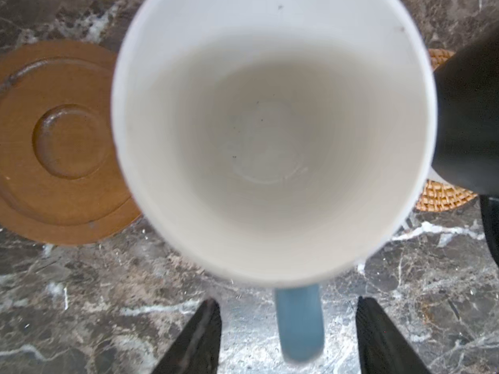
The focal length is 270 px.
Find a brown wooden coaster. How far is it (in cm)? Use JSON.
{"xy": [36, 149], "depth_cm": 15.3}
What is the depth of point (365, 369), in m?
0.09
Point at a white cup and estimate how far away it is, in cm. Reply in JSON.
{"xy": [281, 22], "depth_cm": 8.6}
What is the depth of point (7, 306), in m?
0.16
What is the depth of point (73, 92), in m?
0.15
